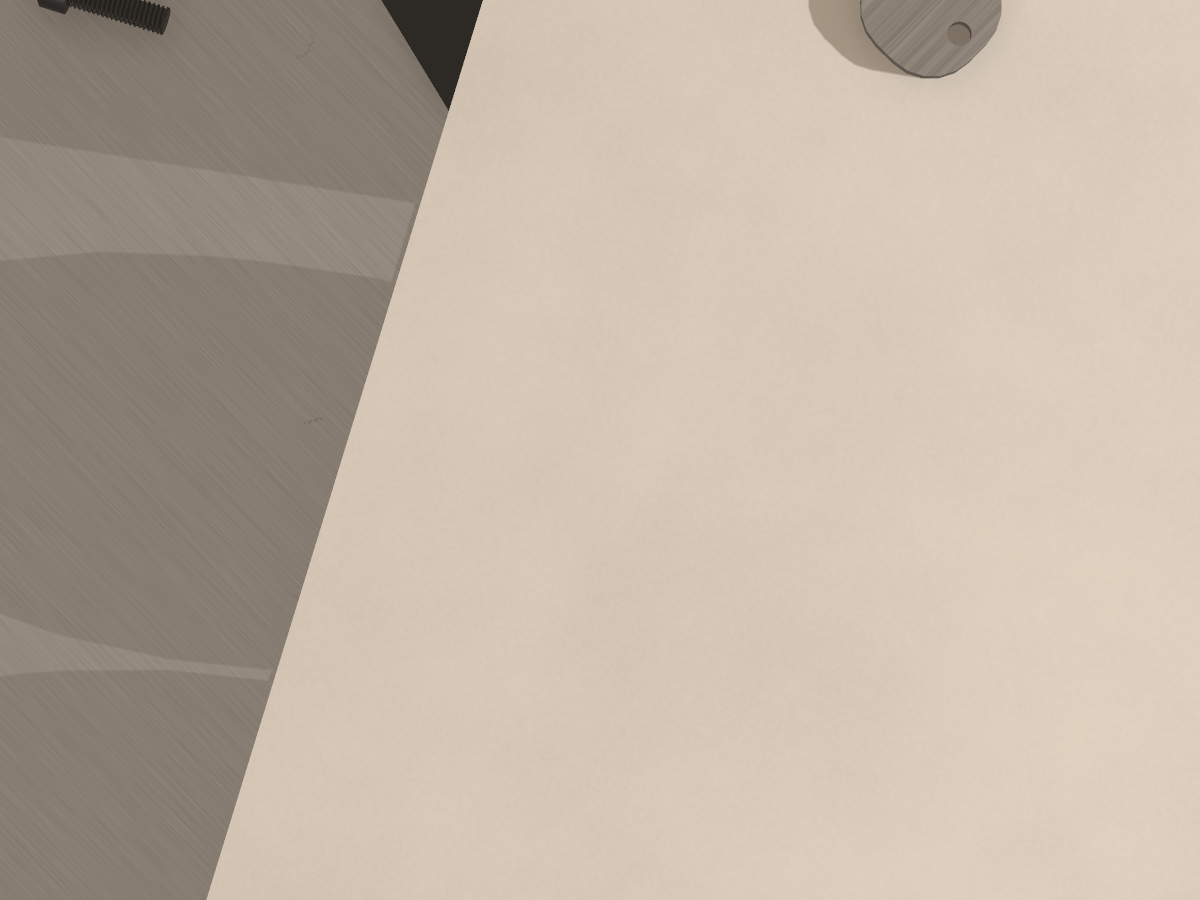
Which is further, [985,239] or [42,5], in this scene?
[42,5]

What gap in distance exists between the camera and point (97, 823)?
0.94 m

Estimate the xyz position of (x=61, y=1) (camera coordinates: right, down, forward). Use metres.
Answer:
(-0.107, -0.089, 0.939)

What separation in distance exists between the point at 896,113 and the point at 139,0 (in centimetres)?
22.0

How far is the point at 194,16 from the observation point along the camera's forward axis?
37.30 inches

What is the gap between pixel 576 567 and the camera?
0.77 meters

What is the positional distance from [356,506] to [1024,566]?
0.11 metres

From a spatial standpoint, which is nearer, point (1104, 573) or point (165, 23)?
point (1104, 573)

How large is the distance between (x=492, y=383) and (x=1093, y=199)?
0.337 ft

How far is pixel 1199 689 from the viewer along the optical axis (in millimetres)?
770

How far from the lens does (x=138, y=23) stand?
942 millimetres

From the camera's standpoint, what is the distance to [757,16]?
77.7 centimetres

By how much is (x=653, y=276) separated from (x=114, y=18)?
20.7 cm

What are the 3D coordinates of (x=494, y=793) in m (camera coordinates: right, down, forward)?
(-0.017, 0.056, 0.769)

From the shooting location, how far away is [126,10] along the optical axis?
94.0 cm

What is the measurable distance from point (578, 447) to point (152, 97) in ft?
0.68

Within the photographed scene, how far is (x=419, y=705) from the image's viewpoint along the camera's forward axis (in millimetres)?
770

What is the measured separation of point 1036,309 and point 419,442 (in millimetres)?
103

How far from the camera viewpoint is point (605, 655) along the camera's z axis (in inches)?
30.32

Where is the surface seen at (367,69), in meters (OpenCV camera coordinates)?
(-0.047, -0.076, 0.947)

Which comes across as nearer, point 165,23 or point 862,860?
point 862,860
